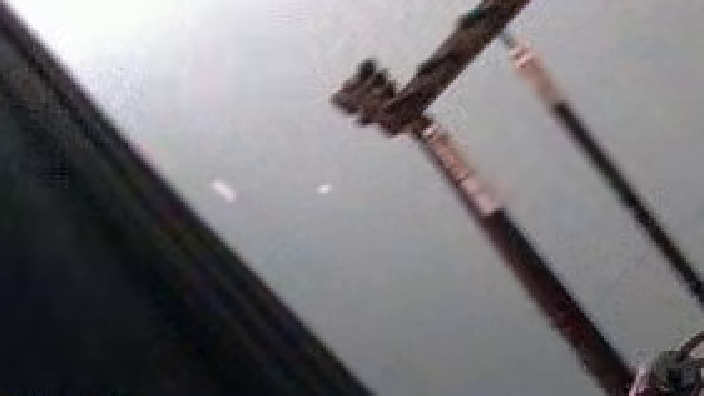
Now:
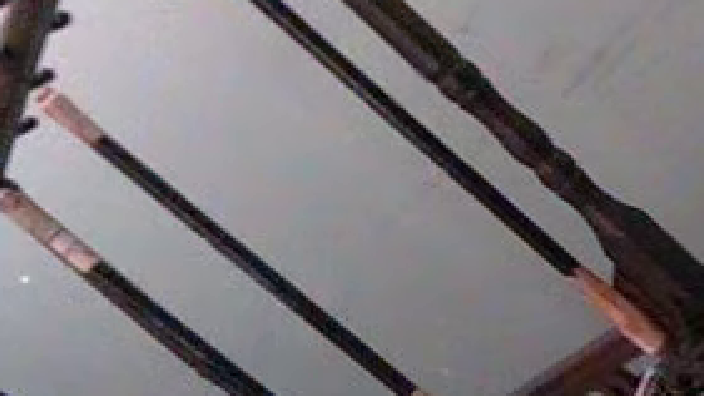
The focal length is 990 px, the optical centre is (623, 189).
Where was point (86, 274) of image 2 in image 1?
[484, 217]
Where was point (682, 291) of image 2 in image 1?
out of view
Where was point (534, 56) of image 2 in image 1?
out of view
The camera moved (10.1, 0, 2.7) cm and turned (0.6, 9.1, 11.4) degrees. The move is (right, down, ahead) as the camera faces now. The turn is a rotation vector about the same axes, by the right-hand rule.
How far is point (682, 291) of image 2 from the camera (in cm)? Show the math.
Match in image 1: out of view, so can't triangulate
Depth ≈ 31.2 cm
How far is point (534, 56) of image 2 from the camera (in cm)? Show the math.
Match in image 1: out of view, so can't triangulate
Depth ≈ 49.6 cm
